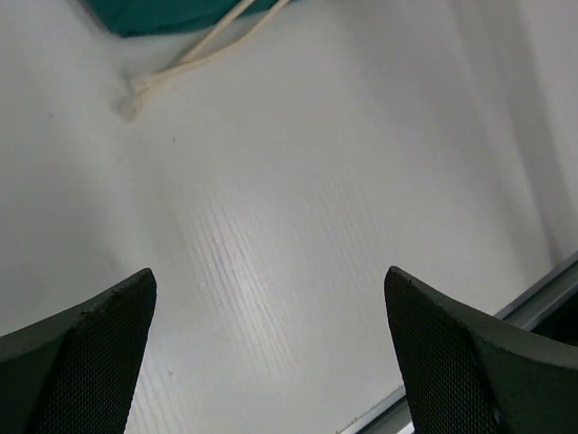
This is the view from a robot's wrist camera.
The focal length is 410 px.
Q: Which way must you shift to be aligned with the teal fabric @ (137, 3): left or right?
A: left
